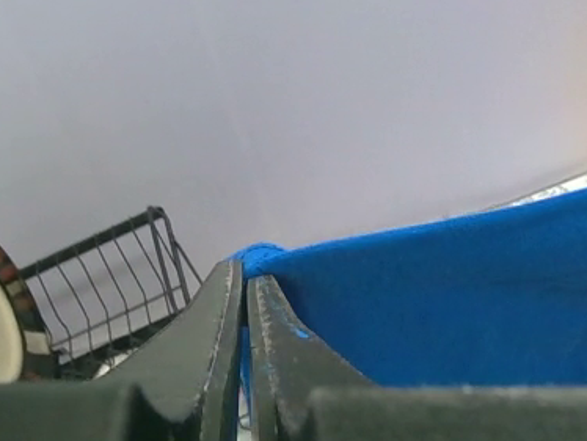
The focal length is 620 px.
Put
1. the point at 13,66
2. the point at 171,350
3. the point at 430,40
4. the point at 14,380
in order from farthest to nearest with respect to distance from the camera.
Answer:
1. the point at 430,40
2. the point at 13,66
3. the point at 14,380
4. the point at 171,350

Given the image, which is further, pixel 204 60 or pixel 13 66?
pixel 204 60

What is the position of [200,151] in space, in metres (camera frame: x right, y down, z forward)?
(-0.112, -0.082, 0.729)

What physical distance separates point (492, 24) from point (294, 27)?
0.242m

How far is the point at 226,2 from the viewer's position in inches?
24.60

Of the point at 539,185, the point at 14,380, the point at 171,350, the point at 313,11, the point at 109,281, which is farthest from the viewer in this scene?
the point at 539,185

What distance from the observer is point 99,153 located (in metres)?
0.693

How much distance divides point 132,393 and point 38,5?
0.630m

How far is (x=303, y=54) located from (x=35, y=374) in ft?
1.437

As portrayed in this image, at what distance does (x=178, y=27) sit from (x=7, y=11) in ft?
0.549

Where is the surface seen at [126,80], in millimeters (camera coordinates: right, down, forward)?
(-180, -150, 648)

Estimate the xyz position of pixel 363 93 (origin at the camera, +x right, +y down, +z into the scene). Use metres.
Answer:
(0.083, -0.152, 0.740)

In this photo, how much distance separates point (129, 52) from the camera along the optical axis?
2.062 feet

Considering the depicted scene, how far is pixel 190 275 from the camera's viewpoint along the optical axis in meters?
0.846

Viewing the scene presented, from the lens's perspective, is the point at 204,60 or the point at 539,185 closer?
the point at 204,60

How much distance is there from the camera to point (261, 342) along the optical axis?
0.095 meters

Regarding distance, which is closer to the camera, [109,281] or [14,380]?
[14,380]

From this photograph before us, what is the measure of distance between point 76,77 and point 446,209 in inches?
21.36

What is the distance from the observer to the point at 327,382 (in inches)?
3.17

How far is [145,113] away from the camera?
677 mm

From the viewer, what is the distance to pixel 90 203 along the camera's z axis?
28.80 inches

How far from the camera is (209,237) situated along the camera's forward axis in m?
0.815

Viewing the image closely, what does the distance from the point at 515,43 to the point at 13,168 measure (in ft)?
2.004
